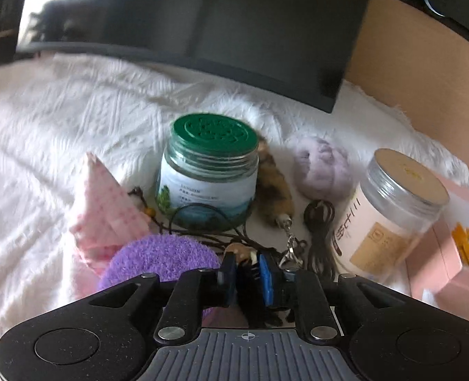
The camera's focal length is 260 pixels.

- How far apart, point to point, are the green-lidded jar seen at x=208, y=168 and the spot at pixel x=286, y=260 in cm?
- 9.5 centimetres
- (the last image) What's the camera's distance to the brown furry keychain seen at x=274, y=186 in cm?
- 23.4 centimetres
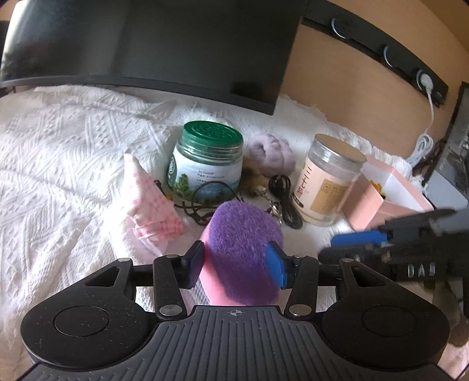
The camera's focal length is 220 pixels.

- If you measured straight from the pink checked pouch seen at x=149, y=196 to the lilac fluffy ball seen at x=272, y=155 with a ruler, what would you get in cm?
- 20.6 centimetres
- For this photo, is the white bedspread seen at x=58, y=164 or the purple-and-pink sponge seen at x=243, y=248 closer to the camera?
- the purple-and-pink sponge
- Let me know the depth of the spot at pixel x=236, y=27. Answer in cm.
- 28.7 centimetres
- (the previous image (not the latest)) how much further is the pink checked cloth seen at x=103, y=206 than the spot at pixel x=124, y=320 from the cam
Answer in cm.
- 9.4 centimetres
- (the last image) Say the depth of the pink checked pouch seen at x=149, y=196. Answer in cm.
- 17.8 centimetres
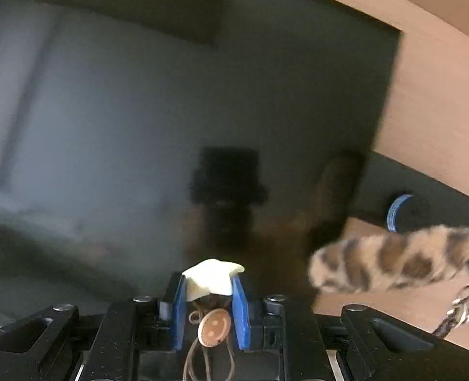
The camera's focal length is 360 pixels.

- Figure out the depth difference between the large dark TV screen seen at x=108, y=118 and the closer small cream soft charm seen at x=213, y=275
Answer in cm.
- 15.1 centimetres
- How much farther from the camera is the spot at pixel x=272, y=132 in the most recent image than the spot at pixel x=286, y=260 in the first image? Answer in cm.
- 10.4 centimetres
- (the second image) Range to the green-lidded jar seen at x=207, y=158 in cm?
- 20.8 centimetres
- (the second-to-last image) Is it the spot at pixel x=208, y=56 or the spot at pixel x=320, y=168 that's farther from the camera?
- the spot at pixel x=208, y=56
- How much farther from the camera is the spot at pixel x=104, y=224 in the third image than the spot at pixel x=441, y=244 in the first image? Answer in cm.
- 12.5 centimetres
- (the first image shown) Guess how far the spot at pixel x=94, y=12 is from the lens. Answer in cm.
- 32.4 centimetres
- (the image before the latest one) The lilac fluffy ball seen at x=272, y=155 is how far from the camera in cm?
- 32.7 centimetres
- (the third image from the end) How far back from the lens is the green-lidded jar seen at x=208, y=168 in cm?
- 17.4 centimetres
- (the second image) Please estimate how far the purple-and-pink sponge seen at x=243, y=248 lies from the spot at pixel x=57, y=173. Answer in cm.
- 24.1 centimetres
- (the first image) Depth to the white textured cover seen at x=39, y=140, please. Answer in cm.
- 23.2 centimetres
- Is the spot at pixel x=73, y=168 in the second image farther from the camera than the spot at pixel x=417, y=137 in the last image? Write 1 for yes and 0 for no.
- 0
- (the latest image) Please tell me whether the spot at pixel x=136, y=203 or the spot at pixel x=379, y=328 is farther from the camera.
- the spot at pixel x=136, y=203
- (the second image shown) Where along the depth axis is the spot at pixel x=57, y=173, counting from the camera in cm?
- 20.1 centimetres
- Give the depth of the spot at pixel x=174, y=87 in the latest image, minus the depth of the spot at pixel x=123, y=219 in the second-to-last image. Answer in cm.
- 11.4 centimetres
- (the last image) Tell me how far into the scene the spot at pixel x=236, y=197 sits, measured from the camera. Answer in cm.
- 30.7 centimetres
